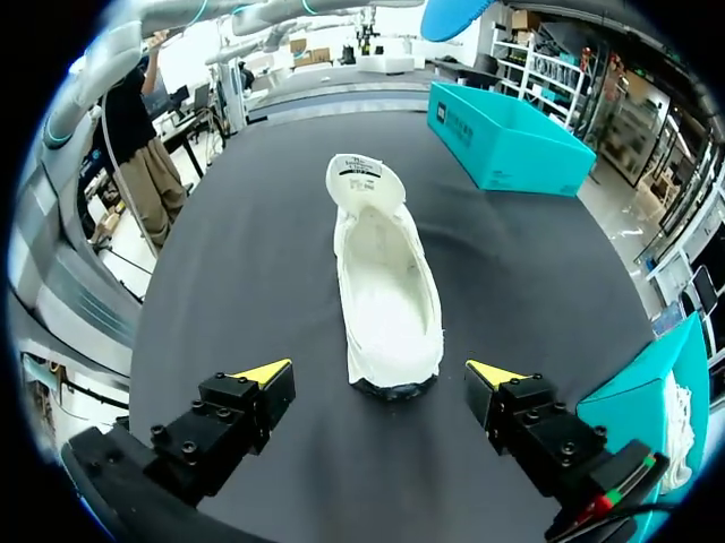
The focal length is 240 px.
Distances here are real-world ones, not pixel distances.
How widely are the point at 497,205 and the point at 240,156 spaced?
65.0 centimetres

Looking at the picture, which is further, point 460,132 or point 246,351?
point 460,132

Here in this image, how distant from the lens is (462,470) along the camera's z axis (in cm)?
17.5

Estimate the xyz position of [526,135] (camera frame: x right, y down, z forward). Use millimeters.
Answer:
(249, -245, 295)

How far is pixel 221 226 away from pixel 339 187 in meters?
0.307

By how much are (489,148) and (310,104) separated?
1008 millimetres

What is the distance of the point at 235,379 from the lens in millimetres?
72

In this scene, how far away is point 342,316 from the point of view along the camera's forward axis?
0.267 metres

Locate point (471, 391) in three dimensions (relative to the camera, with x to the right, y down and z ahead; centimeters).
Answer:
(4.3, 5.3, 9.7)

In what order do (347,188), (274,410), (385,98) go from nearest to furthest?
(274,410) → (347,188) → (385,98)

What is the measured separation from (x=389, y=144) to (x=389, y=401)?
527 mm

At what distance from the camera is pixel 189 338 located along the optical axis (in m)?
0.245

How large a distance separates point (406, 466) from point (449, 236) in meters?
0.302

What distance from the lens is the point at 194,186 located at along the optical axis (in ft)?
5.807

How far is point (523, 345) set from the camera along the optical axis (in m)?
0.246

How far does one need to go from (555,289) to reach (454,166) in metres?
0.319

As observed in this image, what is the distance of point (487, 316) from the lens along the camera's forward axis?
26.9cm

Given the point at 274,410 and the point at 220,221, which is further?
the point at 220,221

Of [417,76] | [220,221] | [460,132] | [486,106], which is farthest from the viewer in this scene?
[417,76]

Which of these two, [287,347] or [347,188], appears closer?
[347,188]

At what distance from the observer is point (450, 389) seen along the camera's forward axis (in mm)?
224

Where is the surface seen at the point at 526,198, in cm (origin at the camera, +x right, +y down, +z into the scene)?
(29.6, -16.3, 39.9)

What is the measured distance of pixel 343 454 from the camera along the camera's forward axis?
0.618ft
